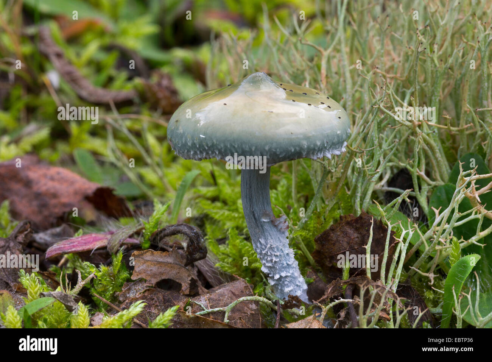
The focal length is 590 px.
Can you estimate how wide the dry brown leaf @ (352, 245) actually is (m)? Number only.
0.022
Can you estimate how wide the mushroom @ (267, 139) actually is (m)? Number only.
0.051
What is the distance between the camera and the mushroom stem @ (270, 236) (m)? Number only.
0.154
